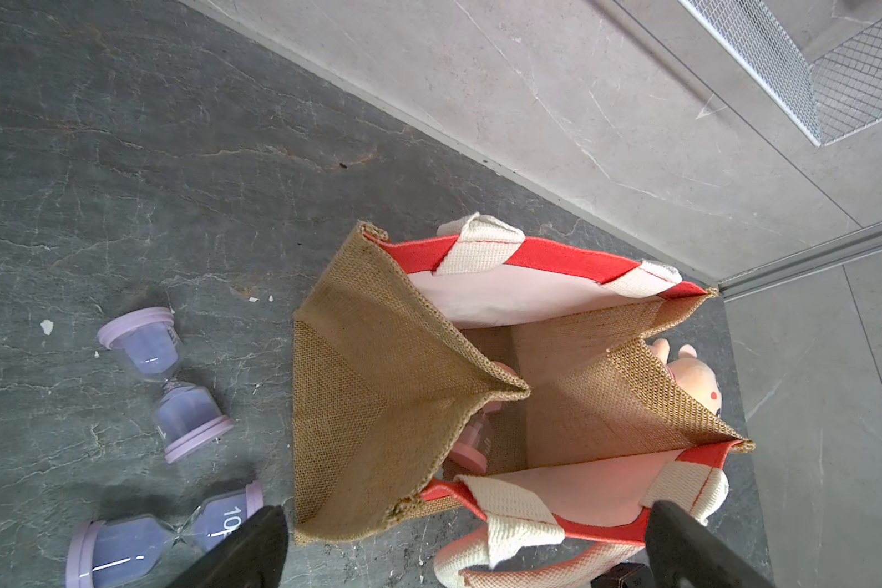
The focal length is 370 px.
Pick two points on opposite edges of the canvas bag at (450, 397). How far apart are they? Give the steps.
Real size ≈ 33.1 cm
Endpoints: (294, 354), (722, 473)
Apparent size = √((722 − 294)² + (473 − 354)²) = 444 px
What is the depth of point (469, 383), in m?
0.185
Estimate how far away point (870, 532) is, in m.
0.580
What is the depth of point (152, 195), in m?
0.320
